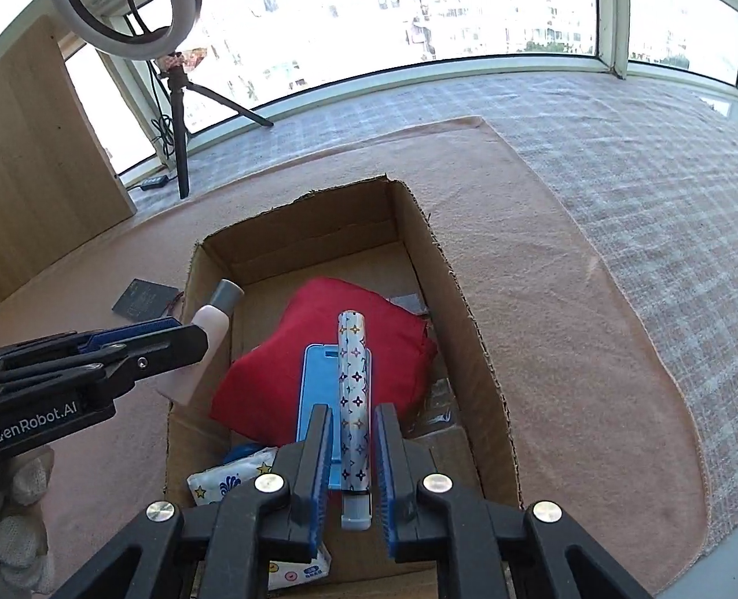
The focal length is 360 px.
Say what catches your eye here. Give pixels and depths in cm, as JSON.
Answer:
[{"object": "slim patterned tube", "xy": [354, 390], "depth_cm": 11.7}]

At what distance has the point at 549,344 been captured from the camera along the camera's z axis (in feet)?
0.723

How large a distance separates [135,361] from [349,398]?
8.0cm

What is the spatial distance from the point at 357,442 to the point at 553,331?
0.176 meters

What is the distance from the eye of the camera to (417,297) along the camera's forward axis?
0.256m

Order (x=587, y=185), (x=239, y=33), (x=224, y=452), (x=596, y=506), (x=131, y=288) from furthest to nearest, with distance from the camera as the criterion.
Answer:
(x=239, y=33) → (x=131, y=288) → (x=587, y=185) → (x=224, y=452) → (x=596, y=506)

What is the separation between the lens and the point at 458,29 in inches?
19.40

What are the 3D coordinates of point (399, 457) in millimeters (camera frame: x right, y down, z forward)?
(8, 40, 85)

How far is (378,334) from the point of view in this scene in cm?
20.4

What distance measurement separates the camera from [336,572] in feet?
0.521

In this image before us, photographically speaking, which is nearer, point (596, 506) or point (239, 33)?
point (596, 506)

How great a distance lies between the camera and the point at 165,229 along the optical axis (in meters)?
0.415

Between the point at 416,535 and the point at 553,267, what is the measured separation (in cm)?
24.8

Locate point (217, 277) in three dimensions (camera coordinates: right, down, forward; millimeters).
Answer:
(-124, -20, 276)

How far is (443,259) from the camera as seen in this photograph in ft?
0.643

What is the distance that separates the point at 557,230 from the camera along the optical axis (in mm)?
277

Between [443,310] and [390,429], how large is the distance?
0.125 m

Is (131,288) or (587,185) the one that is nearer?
(587,185)
